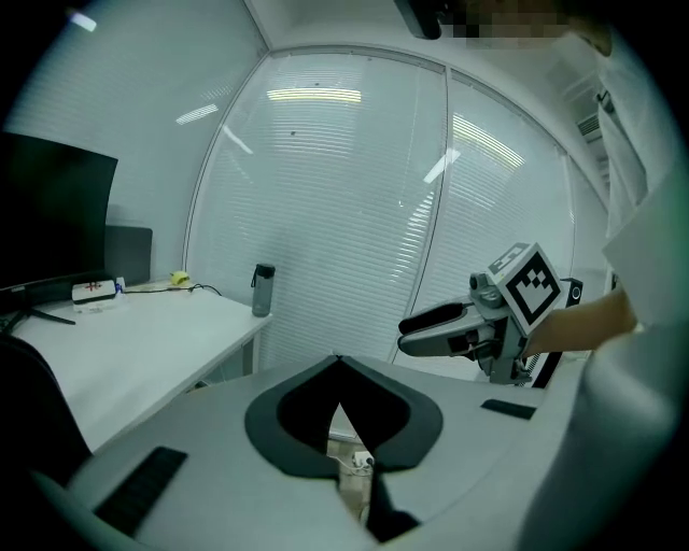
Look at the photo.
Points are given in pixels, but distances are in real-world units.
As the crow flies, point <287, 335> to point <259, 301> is 8.9 in.
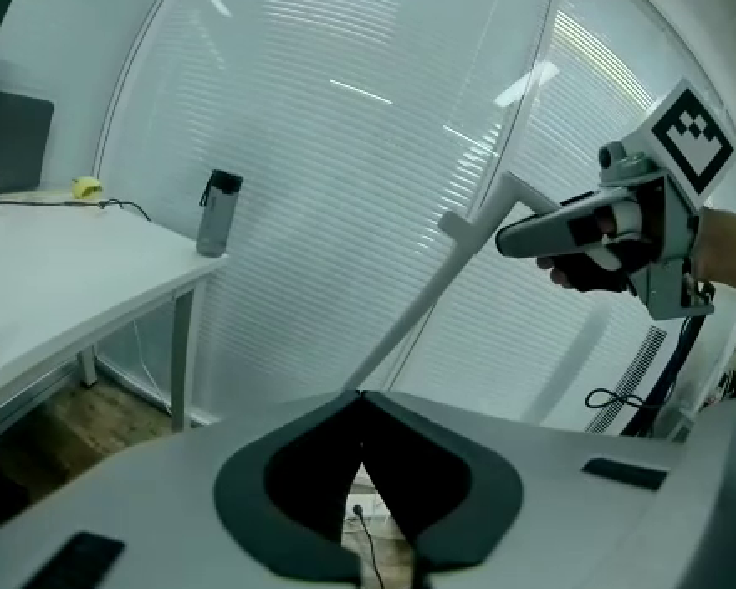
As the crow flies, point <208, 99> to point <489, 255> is 36.1 in.
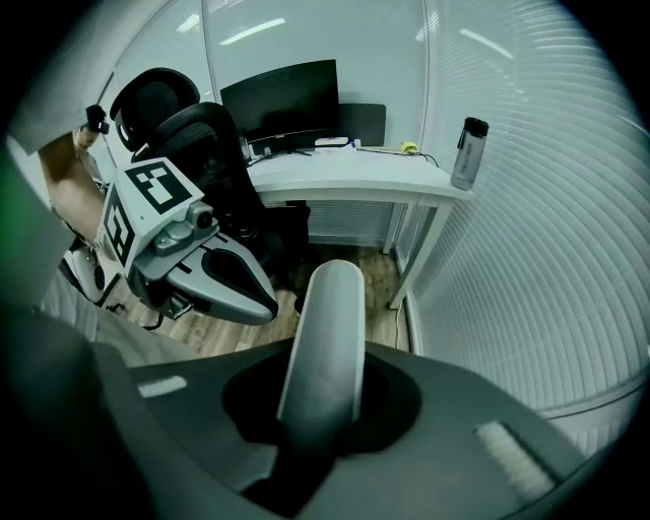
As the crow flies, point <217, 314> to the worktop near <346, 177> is 17.0 in.
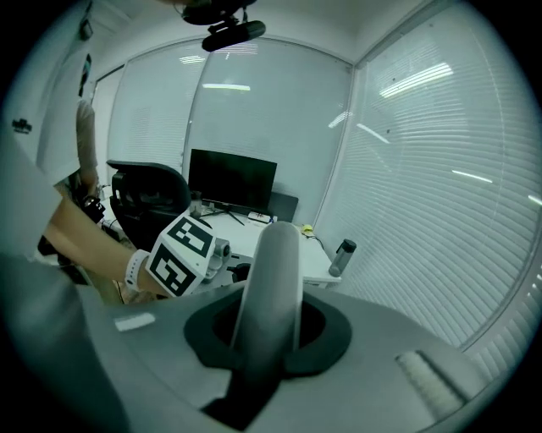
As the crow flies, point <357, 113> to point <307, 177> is 25.6 in.
